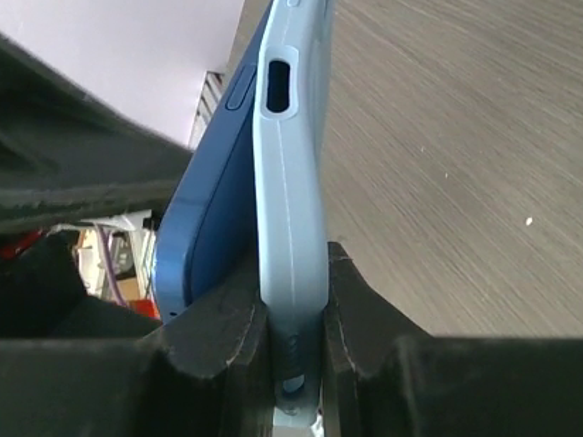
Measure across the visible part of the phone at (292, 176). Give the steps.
Physical size ~ 1.2 cm
Endpoints: (255, 175), (318, 177)
Size in pixels = sqrt((318 - 255)**2 + (177 - 175)**2) = 63 px
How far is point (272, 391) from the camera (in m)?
0.104
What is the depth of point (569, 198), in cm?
31.2
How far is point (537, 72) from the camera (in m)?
0.337
